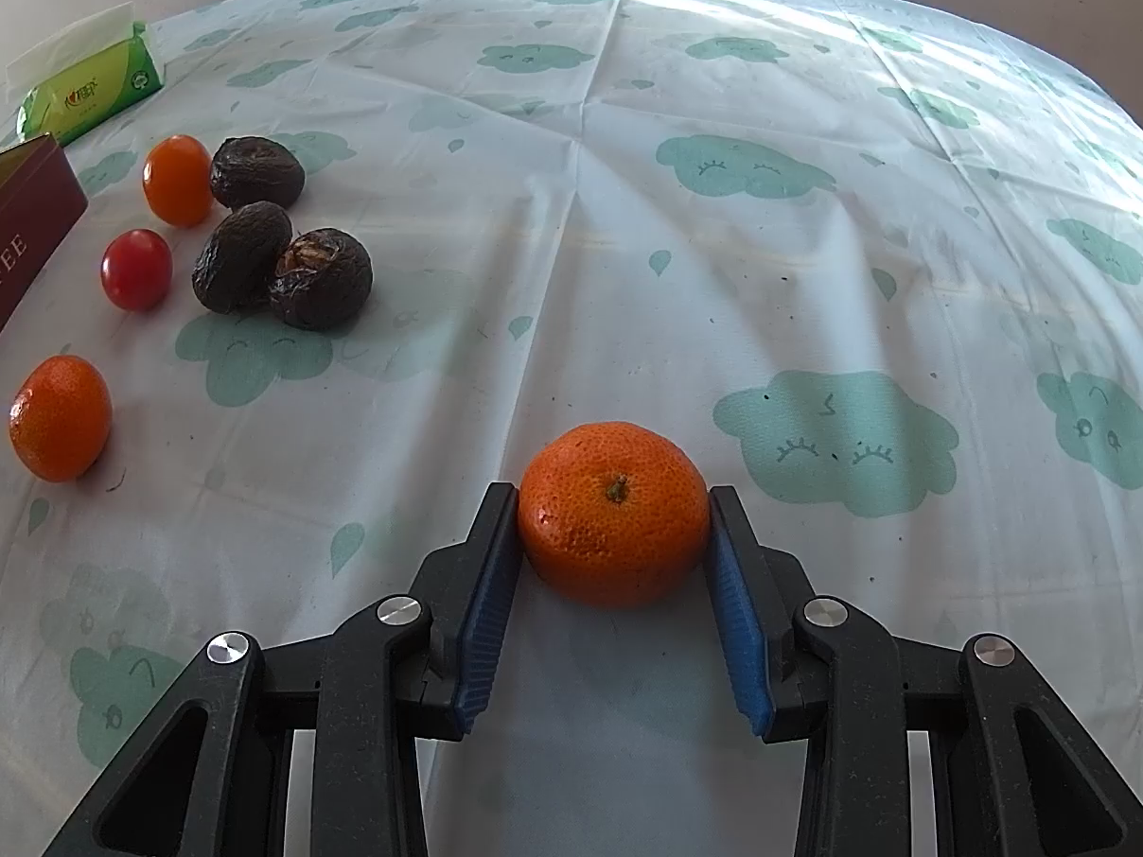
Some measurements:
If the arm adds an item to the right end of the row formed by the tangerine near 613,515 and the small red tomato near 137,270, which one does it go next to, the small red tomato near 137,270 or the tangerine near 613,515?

The tangerine

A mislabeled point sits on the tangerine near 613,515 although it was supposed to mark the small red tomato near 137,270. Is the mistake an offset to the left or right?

Right

